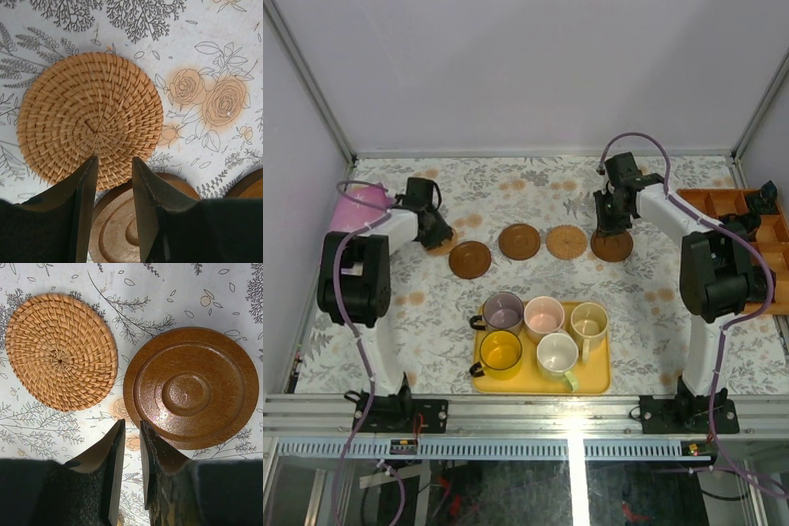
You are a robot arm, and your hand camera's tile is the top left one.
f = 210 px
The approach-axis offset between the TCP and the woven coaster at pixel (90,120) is 15mm.
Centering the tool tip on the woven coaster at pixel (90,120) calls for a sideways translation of 15mm left.
